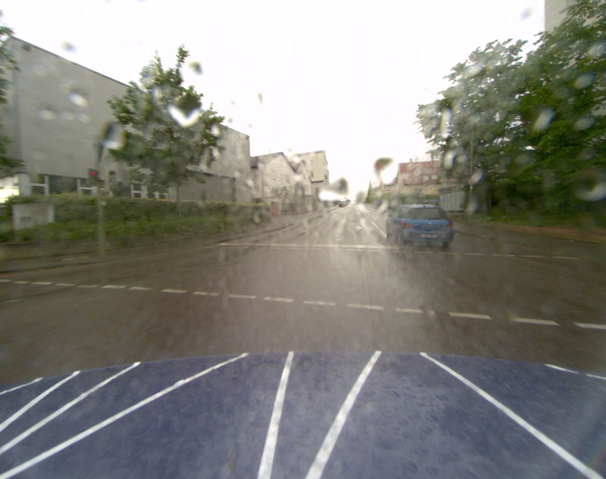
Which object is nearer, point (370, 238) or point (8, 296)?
point (8, 296)

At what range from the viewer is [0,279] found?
664 centimetres

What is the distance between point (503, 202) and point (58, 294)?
24985 millimetres

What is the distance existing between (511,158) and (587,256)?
8.36 meters

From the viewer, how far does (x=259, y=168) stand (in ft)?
134

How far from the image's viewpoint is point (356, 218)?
24423 mm

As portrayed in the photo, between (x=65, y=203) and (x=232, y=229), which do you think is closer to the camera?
(x=65, y=203)

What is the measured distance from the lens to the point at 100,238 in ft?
27.7

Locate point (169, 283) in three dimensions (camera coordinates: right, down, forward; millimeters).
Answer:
(-3083, 1006, 5863)

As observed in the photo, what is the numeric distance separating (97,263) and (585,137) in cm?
1675

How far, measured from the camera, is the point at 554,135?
11233 mm

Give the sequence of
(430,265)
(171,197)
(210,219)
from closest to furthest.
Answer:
1. (430,265)
2. (210,219)
3. (171,197)

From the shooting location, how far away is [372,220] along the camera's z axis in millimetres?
21604

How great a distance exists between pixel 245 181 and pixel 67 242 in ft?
82.8

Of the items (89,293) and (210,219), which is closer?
(89,293)

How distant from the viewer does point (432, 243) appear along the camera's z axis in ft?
25.6

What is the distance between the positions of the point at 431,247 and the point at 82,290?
9.11 m

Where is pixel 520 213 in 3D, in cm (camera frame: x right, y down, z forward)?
(1366, -168, 1678)

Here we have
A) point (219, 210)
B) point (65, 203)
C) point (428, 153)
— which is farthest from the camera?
point (428, 153)

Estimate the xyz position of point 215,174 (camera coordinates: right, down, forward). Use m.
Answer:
(-9.97, -7.39, 28.26)

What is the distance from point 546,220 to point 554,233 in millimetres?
4003

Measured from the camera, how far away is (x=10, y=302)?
4.90m

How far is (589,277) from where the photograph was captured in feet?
19.4
